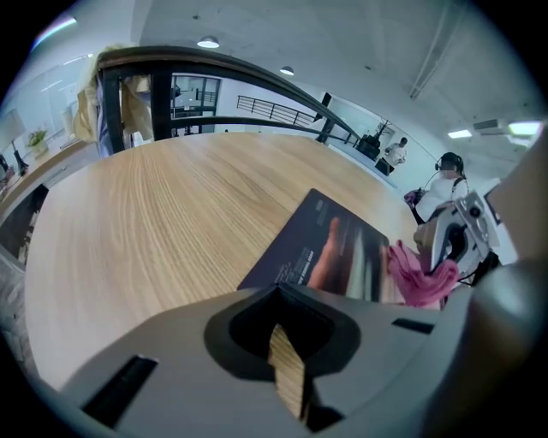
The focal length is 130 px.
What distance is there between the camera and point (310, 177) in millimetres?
294

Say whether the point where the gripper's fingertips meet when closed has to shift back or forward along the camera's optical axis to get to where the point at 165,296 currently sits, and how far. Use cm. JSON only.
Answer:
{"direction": "back", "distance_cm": 3.3}

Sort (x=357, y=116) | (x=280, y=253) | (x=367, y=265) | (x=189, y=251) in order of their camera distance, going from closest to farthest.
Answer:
(x=189, y=251) < (x=280, y=253) < (x=367, y=265) < (x=357, y=116)

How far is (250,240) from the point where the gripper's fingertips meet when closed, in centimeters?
5.2

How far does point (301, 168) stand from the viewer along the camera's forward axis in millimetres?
321

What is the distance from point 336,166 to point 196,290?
1.758 ft

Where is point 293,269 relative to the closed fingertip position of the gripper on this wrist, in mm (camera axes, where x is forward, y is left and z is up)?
(18, -12, 1)

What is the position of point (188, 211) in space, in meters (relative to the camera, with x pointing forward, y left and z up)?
(0.137, 0.100, 0.009)

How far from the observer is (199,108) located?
380.5 centimetres

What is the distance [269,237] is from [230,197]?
8.0cm

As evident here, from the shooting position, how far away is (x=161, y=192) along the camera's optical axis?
140 mm

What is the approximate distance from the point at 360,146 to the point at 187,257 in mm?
3127

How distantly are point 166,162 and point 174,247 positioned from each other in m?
0.180

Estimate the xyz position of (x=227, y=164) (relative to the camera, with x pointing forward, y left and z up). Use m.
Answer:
(0.228, 0.088, 0.104)

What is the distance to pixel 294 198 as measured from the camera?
8.42 inches

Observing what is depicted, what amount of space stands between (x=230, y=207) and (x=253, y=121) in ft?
1.937

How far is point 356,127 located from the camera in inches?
137.94

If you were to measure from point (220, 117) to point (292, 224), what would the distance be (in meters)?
0.527

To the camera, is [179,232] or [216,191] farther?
[216,191]

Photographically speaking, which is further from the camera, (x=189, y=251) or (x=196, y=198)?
(x=196, y=198)

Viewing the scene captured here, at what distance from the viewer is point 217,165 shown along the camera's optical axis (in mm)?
218

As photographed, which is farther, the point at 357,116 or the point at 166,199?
the point at 357,116

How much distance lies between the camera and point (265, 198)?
19.2 cm

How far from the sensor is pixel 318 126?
9.953 feet

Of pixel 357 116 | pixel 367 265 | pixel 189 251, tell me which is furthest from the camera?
pixel 357 116

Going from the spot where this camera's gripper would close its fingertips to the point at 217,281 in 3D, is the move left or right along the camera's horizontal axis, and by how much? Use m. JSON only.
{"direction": "left", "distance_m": 0.057}

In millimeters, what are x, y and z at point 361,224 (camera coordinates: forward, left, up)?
(221, -170, -11)
